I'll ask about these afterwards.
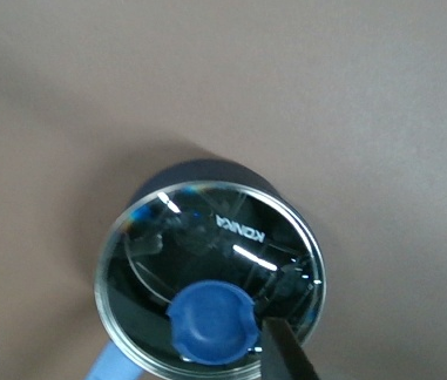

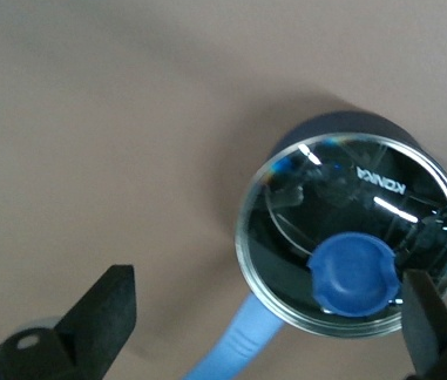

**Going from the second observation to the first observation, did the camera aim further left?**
no

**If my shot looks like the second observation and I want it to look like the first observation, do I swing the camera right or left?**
right

